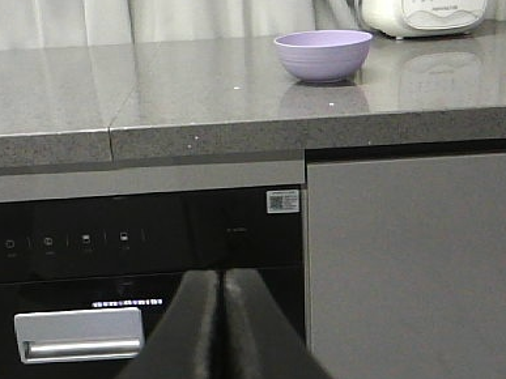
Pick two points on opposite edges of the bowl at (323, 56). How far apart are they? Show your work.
Real size ≈ 11.4 cm
Endpoints: (279, 56), (365, 56)
Size in pixels = 365 − 279 = 86 px
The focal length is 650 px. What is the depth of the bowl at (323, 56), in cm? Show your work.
Depth = focal length × real size ÷ size in pixels = 650 × 11.4 ÷ 86 = 86.2 cm
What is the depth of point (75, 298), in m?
0.848
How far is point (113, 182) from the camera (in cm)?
78.9
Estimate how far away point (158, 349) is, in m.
0.088
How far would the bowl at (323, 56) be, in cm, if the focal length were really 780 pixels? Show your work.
Depth = focal length × real size ÷ size in pixels = 780 × 11.4 ÷ 86 = 103.4 cm
